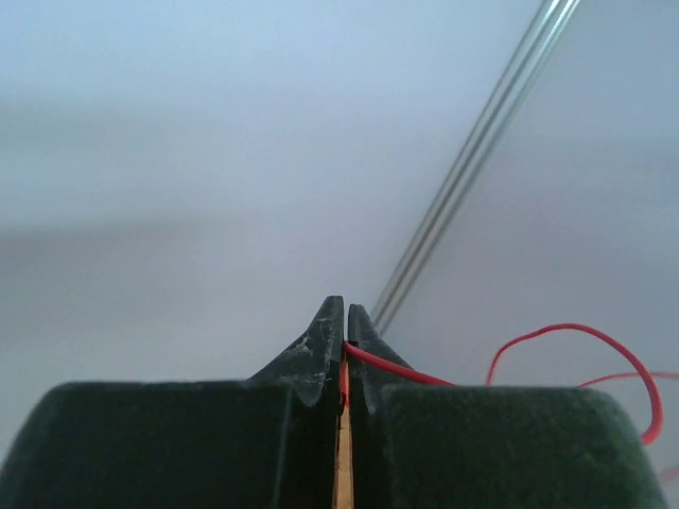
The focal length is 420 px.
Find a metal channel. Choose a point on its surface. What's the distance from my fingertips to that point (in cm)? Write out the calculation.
Where the fingertips would meet: at (343, 309), depth ≈ 14.9 cm
Metal channel: at (515, 71), depth ≈ 58.9 cm
Ahead = object depth − fingertip depth = 58.9 − 14.9 = 44.0 cm
Right of the fingertips ≈ 24.3 cm
Down from the fingertips ≈ -28.6 cm
Straight-line distance = √(ahead² + right² + down²) = √(44.0² + 24.3² + (-28.6)²) = 57.8 cm
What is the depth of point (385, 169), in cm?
53.9
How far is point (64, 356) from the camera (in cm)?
37.1
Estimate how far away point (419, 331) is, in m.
0.775
